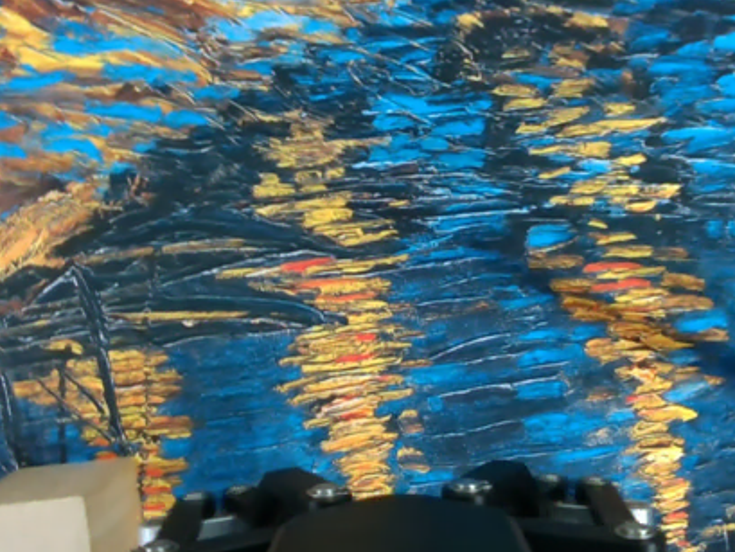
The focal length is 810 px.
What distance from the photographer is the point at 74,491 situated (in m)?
0.358

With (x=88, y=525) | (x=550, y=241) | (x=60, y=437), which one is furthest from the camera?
(x=60, y=437)

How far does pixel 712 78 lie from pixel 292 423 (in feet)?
0.856

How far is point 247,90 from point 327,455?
0.182 m

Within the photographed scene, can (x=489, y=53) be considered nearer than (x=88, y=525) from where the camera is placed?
No

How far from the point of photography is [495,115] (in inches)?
15.18

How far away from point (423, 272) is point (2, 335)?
0.687ft

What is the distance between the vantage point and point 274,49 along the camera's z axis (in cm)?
39.1

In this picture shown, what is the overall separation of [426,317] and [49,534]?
191 mm

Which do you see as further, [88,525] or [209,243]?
[209,243]

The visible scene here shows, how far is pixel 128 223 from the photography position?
1.317 ft

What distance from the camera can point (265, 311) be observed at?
0.400m

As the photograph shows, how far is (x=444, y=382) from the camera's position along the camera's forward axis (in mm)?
396

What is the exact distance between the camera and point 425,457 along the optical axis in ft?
1.309

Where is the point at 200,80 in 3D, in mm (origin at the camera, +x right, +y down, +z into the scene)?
(-80, -94, 394)

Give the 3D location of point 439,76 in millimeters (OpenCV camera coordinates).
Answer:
(34, -95, 386)

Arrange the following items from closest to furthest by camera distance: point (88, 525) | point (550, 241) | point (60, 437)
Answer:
point (88, 525) < point (550, 241) < point (60, 437)

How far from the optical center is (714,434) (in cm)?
38.9

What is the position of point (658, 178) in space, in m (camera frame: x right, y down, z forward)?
(0.139, -0.046, 0.382)

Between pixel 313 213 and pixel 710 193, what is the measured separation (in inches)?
7.49

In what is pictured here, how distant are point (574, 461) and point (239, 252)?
0.192 meters

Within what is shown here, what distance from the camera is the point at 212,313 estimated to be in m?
0.401

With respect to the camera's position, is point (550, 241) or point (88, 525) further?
point (550, 241)
